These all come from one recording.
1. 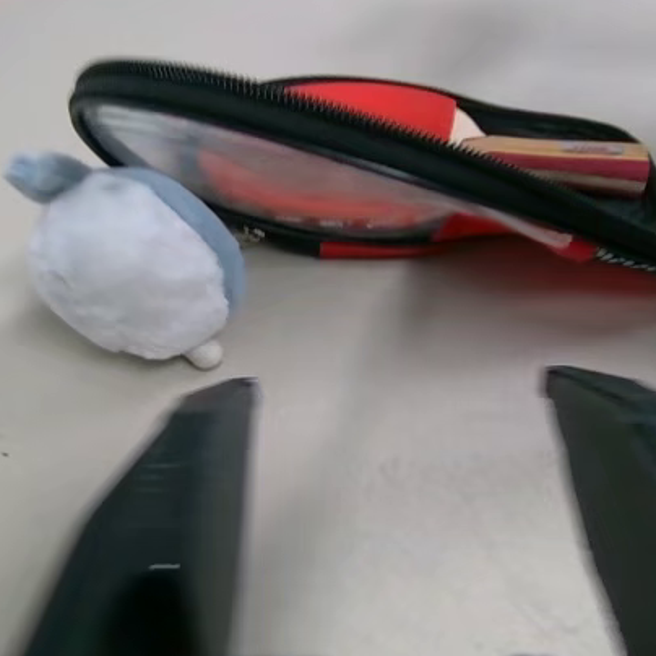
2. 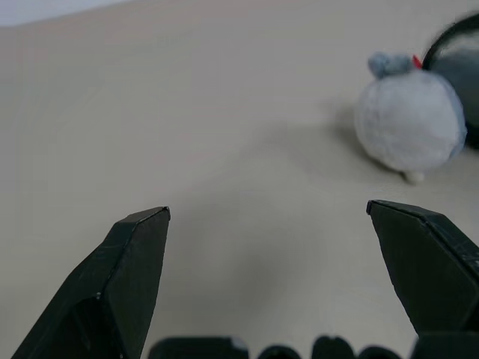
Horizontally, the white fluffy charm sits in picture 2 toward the right.
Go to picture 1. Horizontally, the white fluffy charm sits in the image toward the left.
